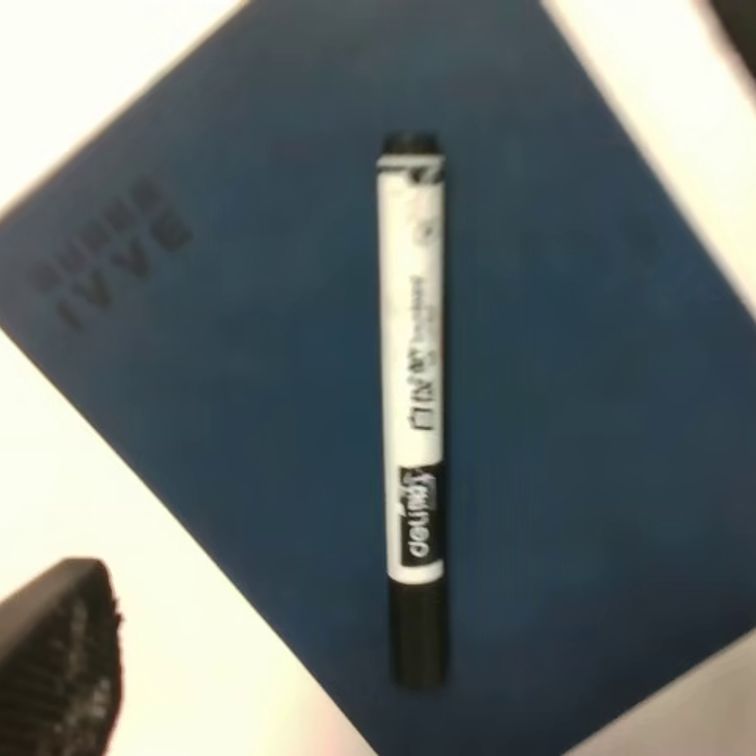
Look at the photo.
fingertips → the notebook cover at (654, 492): 15 cm.
